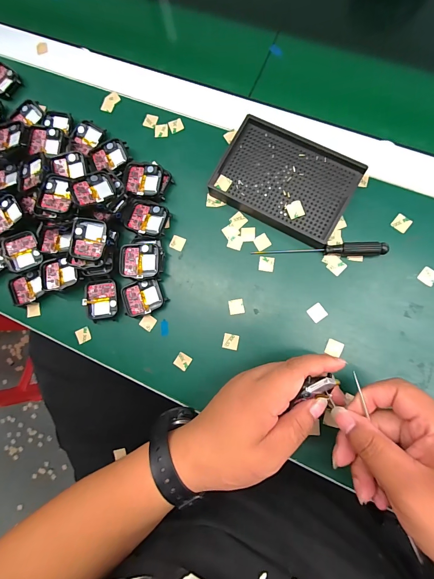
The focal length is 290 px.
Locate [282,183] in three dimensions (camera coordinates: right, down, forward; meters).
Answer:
(0.068, -0.111, 0.307)

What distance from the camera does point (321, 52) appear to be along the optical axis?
14.03 inches

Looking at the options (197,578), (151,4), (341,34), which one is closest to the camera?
(197,578)

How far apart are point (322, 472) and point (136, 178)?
353mm

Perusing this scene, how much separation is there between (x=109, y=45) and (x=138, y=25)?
0.367ft

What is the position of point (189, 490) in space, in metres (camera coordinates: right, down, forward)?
(-0.022, 0.158, 0.231)

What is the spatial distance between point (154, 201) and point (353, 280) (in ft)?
0.753

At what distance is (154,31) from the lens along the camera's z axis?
0.770 m

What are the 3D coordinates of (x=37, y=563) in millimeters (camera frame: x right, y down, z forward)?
(-145, 221, 238)

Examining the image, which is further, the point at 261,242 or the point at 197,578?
the point at 261,242

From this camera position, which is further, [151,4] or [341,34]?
[341,34]

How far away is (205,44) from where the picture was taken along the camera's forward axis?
0.881 meters

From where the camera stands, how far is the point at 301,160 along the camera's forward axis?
0.307 meters

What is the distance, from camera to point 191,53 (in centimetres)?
89.1

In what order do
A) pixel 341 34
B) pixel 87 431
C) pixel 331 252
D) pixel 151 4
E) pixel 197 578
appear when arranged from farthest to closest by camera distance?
1. pixel 341 34
2. pixel 151 4
3. pixel 87 431
4. pixel 331 252
5. pixel 197 578

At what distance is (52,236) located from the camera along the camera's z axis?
329 millimetres

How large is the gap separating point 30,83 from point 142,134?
6.96 inches

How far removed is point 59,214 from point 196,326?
18.7 centimetres

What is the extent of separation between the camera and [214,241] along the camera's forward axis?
1.061ft

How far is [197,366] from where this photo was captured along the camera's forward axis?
31.2cm

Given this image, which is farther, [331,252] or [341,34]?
[341,34]

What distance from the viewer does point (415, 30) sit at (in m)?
0.714

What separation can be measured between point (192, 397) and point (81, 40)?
0.753 m
